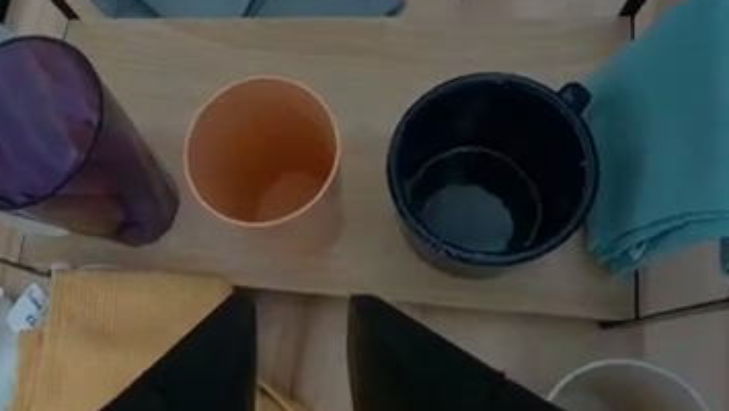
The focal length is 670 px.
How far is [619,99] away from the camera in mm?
390

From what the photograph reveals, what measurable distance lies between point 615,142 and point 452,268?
0.110 meters

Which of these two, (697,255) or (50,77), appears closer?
(50,77)

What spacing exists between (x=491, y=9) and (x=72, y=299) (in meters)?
0.370

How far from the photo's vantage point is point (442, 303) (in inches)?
16.70

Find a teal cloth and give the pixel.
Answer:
(711, 130)

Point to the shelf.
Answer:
[341, 48]

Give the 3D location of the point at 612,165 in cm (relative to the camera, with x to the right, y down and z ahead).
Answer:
(13.2, -2.1, 38.6)

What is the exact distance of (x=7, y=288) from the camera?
0.477 meters

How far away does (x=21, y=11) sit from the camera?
0.542 metres

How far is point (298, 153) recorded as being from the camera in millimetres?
418

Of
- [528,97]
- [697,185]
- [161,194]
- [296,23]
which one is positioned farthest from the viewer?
[296,23]

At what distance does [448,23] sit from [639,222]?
0.651ft

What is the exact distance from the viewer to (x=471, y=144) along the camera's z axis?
0.399 m

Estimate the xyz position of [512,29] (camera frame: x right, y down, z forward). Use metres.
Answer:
(0.096, -0.117, 0.469)

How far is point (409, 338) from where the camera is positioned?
0.089 meters

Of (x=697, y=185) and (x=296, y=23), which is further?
(x=296, y=23)

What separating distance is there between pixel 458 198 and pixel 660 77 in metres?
0.132

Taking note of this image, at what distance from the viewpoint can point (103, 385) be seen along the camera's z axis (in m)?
0.397
